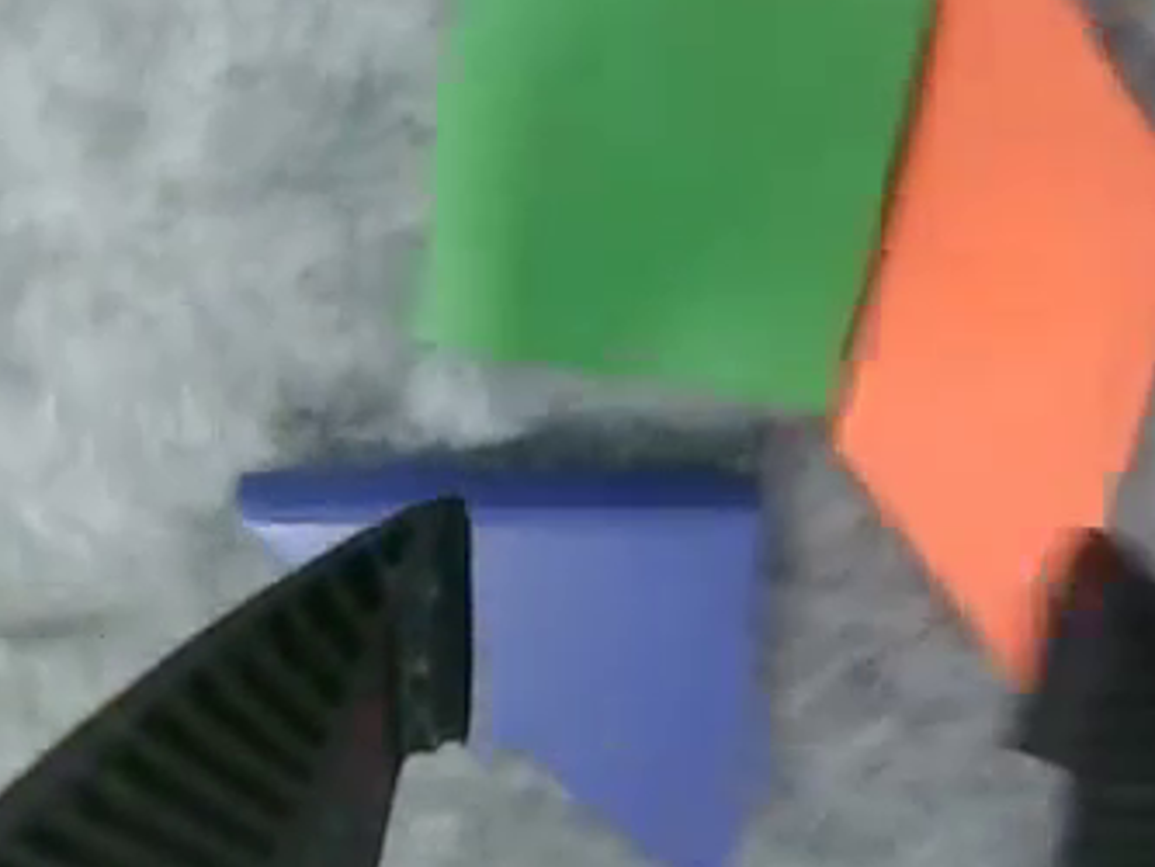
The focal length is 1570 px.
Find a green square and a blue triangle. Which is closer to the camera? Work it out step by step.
Green square: pixel (674, 105), depth ~ 12.5 cm
Blue triangle: pixel (612, 580), depth ~ 14.6 cm
Depths: 12.5 < 14.6
Answer: green square
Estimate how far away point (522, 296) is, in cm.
13.4
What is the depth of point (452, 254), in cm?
13.3
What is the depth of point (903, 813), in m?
0.165
